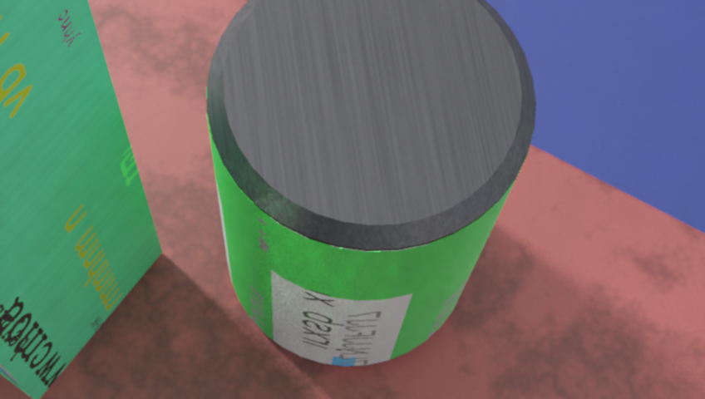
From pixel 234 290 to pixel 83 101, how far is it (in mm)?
118

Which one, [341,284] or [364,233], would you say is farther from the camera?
[341,284]

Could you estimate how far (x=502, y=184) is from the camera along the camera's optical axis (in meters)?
0.244

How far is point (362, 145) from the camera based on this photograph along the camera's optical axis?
243 millimetres

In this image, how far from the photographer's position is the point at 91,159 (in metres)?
0.259

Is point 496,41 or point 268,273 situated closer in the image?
point 496,41

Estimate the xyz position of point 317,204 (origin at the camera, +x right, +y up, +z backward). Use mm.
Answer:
(-7, -1, -237)

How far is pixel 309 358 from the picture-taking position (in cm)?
33.1

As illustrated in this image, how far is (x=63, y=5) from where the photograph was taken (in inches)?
8.18

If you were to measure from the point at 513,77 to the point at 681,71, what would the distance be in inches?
43.66

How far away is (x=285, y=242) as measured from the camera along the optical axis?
249mm

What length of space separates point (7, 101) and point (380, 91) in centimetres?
8.0

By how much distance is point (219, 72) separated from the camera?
0.817ft

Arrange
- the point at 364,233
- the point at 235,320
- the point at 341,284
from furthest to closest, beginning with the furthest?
the point at 235,320, the point at 341,284, the point at 364,233

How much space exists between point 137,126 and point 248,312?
7.4 cm

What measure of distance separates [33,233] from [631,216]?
0.192 m

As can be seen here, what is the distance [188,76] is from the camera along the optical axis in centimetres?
37.1

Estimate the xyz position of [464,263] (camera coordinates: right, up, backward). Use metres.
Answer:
(0.027, -0.016, -0.276)

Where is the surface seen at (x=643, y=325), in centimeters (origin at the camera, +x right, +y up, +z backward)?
(9.0, -3.9, -34.7)

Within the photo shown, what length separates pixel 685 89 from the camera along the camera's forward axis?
129.0 centimetres

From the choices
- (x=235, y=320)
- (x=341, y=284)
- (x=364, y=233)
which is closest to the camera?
(x=364, y=233)

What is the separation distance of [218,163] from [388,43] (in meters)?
0.047
